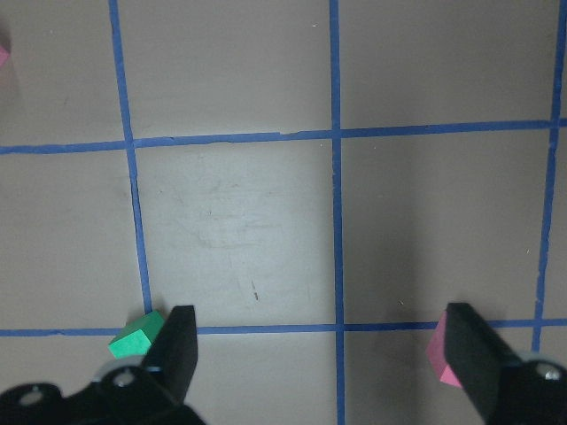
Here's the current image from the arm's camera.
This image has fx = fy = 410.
Operator: If the photo were rotated 90 degrees clockwise, would the pink cube at <436, 349> appear below or above the green cube at <135, 340>? Return JSON.
Robot: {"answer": "below"}
Operator: After turning this image a quarter turn clockwise, is the pink cube at <436, 349> below or above the green cube at <135, 340>? Return JSON.
Robot: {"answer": "below"}
